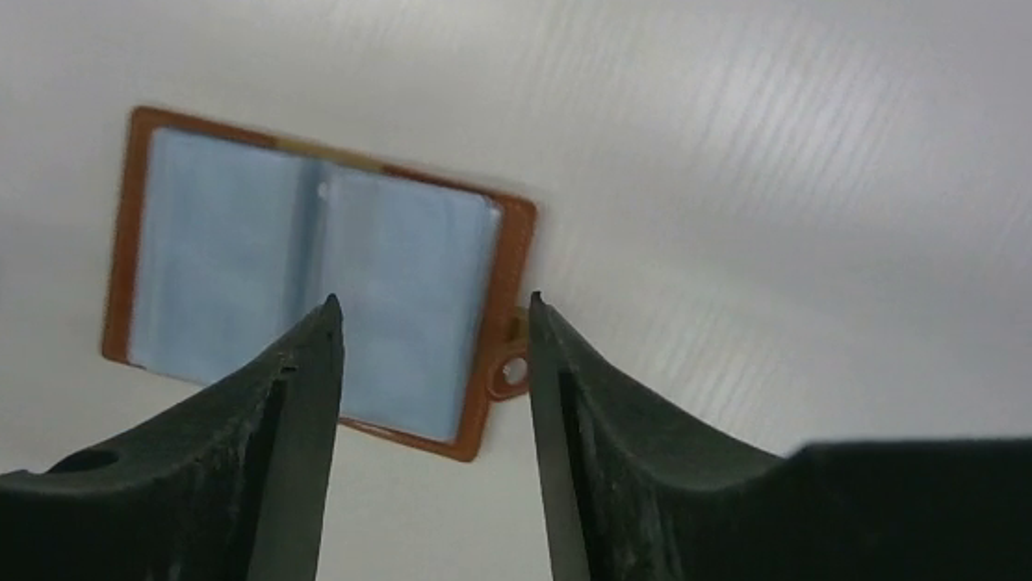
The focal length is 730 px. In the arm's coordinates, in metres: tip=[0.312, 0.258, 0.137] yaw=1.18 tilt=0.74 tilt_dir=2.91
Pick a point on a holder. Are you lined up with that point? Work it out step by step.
Holder: pixel (218, 244)
Going straight down, the gripper lands at: (489, 240)
Gap right in the image ≈ -0.103 m
Gap up in the image ≈ -0.002 m
Image right, in the arm's axes = (cos(yaw), sin(yaw)) = (cos(1.18), sin(1.18)) = (0.381, 0.925)
Image up, in the arm's axes = (-sin(yaw), cos(yaw)) = (-0.925, 0.381)
Move = gap right × image right + gap up × image up = -0.103 × (0.381, 0.925) + (-0.002) × (-0.925, 0.381) = (-0.037, -0.096) m
New position = tip + move = (0.312, 0.258) + (-0.037, -0.096) = (0.275, 0.162) m
Distance to move = √((-0.037)² + (-0.096)²) = 0.103 m
Lined up (within 0.02 m)? 0.103 ≥ 0.02, so no
